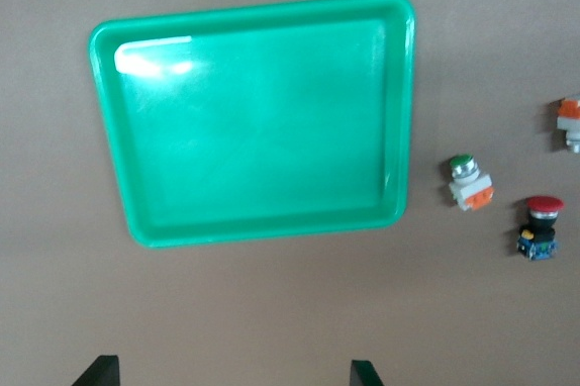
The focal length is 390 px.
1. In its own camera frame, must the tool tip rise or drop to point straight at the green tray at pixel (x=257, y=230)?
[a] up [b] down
a
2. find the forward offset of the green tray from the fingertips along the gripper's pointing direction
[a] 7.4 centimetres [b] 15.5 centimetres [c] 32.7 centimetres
c
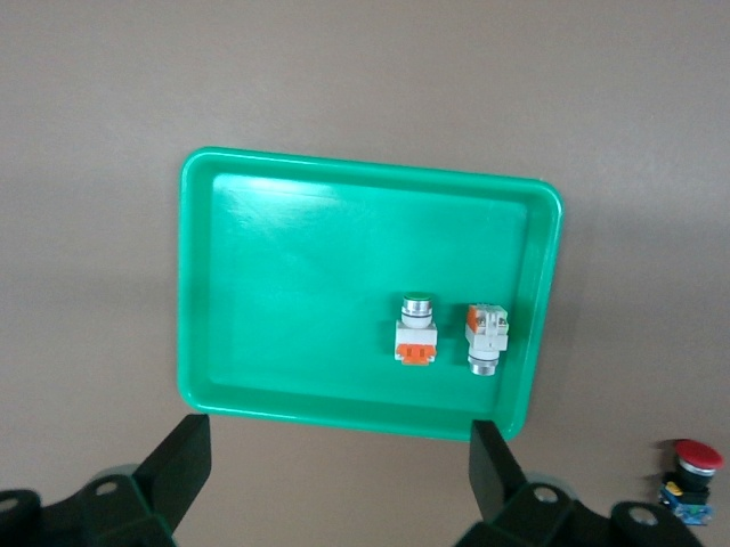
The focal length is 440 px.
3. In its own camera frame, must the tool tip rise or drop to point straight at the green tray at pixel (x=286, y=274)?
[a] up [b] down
a
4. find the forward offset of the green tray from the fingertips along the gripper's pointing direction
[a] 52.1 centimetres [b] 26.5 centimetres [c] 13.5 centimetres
b
